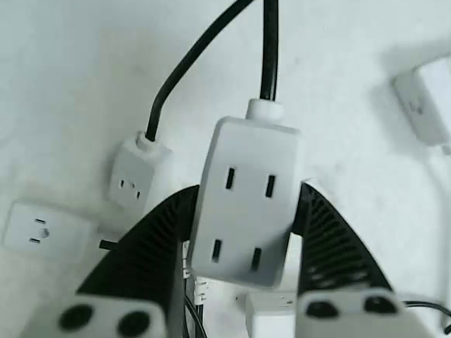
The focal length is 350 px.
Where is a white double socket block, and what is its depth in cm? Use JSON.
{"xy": [244, 197], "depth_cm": 11.5}
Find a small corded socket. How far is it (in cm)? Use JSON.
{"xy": [137, 175], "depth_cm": 21.4}
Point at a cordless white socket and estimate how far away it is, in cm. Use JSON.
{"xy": [34, 228], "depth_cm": 21.3}
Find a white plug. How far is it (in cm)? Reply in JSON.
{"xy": [424, 104], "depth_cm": 21.2}
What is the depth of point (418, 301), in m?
0.228
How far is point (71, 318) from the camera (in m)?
0.071
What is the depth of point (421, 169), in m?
0.232
